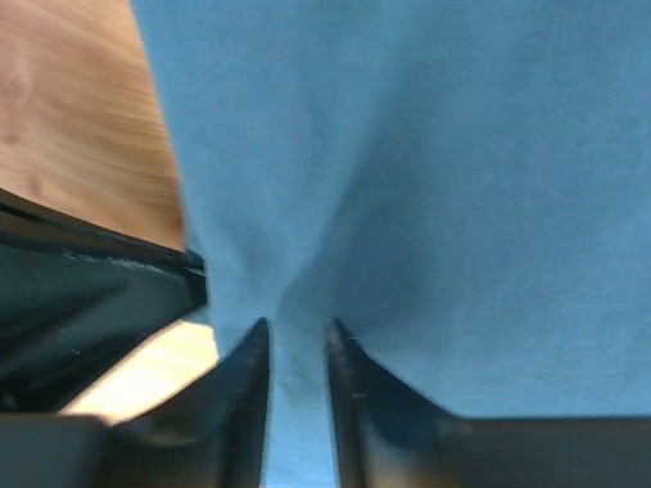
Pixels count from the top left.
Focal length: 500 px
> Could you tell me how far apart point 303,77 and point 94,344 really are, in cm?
Looks like 10.3 cm.
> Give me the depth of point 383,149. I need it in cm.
Depth: 14.4 cm.
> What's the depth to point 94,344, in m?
It's 0.151 m away.
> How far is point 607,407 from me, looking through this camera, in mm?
Estimated at 161 mm.
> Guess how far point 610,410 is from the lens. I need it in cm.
Depth: 16.2 cm.
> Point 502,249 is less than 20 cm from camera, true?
Yes
